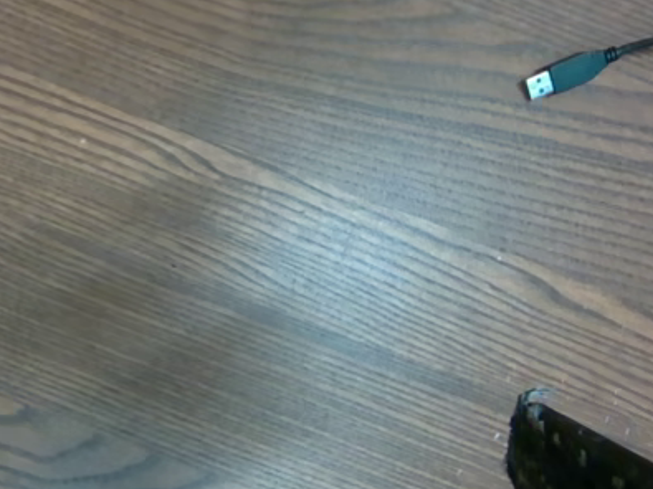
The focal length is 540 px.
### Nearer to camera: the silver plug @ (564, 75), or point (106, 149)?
I'd say point (106, 149).

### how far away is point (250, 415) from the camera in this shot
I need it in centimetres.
It's 28 centimetres away.

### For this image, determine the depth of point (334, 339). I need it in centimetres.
Roughly 29 centimetres from the viewpoint.

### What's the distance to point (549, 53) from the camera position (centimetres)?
32 centimetres.

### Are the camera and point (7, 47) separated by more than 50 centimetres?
no

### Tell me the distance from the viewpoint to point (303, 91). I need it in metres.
0.29 metres from the camera.

